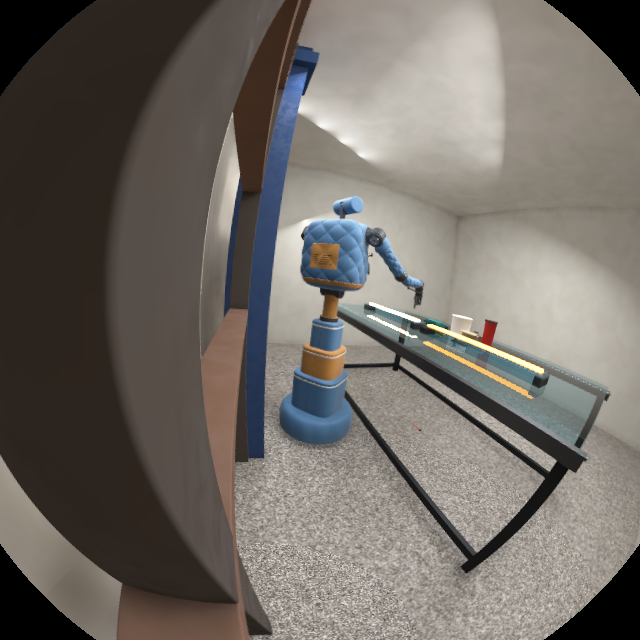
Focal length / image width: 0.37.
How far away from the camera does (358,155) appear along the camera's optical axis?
8.476 feet

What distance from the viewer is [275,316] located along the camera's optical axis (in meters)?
3.57

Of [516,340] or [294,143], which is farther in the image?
[516,340]

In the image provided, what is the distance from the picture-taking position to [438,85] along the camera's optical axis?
1000 millimetres

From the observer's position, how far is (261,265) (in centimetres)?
105.6

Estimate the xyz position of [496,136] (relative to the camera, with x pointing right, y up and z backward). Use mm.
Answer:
(1726, 1795, -1326)

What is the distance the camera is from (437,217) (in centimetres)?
394.7

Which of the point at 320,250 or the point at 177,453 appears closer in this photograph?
the point at 177,453

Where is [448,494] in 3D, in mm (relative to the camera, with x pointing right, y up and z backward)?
(798, -1083, -1023)

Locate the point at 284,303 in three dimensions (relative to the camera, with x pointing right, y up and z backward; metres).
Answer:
(-0.542, 0.252, -3.559)

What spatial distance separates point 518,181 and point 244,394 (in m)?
3.76

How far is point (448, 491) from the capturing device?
1.05 meters

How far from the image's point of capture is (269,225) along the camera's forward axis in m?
1.02

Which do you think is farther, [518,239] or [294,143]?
[518,239]

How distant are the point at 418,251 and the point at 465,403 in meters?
2.85

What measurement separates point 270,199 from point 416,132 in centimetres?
203.5

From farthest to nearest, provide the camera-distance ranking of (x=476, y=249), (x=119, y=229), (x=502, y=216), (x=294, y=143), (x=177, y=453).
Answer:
1. (x=476, y=249)
2. (x=502, y=216)
3. (x=294, y=143)
4. (x=177, y=453)
5. (x=119, y=229)

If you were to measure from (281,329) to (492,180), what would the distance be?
3.87 meters

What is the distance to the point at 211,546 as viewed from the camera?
5.5cm

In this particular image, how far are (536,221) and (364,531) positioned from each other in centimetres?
441.2

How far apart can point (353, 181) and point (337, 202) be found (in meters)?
2.44

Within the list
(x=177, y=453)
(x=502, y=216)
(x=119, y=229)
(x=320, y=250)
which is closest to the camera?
(x=119, y=229)

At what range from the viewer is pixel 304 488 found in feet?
3.62
